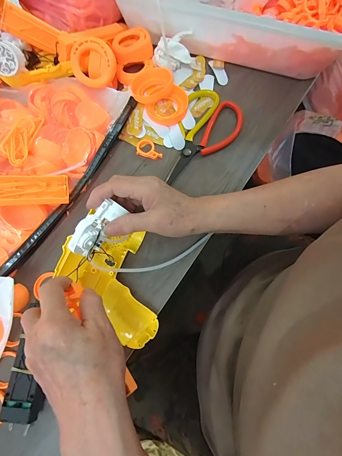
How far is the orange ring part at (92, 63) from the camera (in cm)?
34.4
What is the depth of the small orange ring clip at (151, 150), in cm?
35.4
